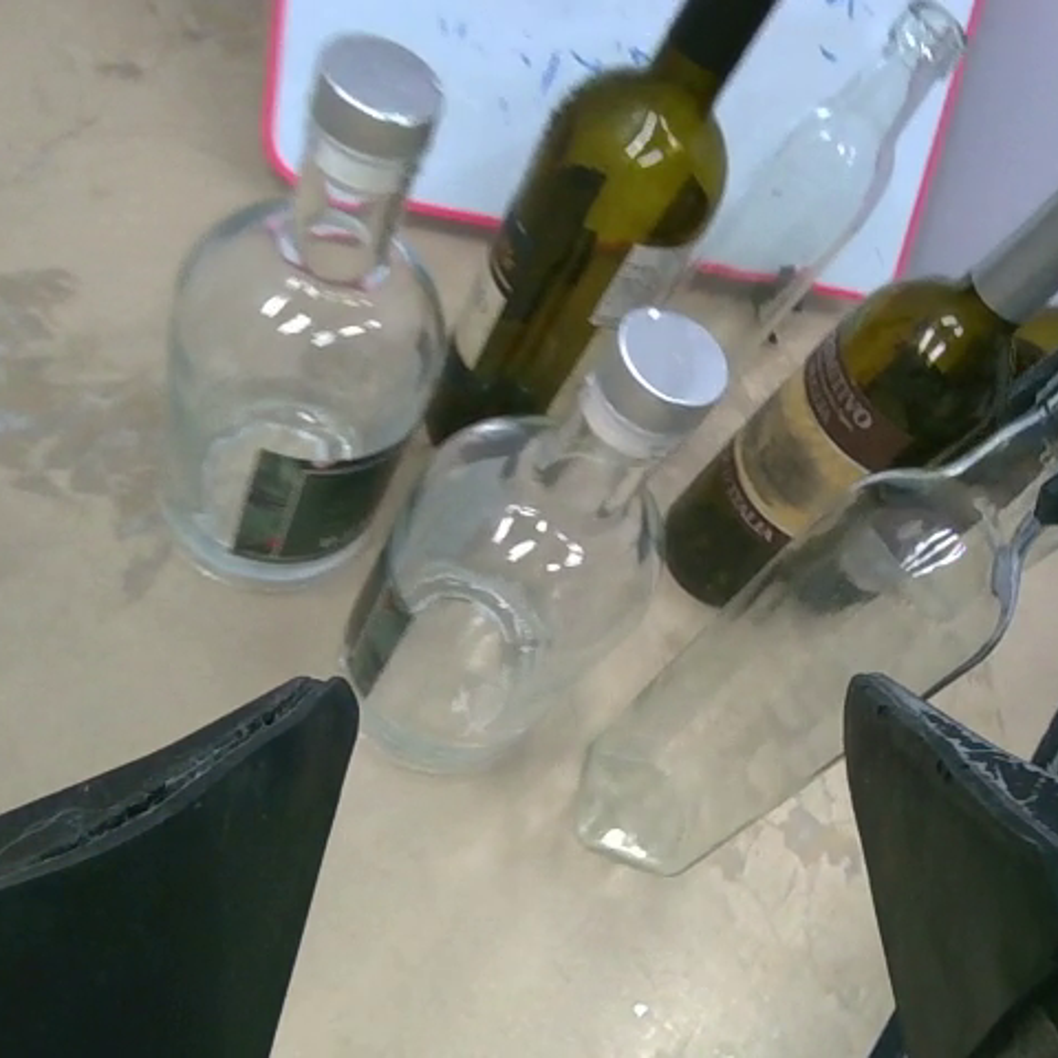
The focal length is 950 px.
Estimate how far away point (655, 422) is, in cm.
24.7
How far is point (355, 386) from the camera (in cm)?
31.8
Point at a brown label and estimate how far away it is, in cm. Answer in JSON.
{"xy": [865, 435], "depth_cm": 39.0}
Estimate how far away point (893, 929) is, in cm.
12.2
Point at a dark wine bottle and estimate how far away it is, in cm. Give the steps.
Location: (624, 177)
Opposite edges: (523, 181), (684, 259)
Size in pixels = sqrt((684 - 523)^2 + (259 - 181)^2) = 179 px
Actual size ≈ 6.8 cm
Distance = focal length * actual size / size in pixels = 950 * 6.8 / 179 = 36.1 cm
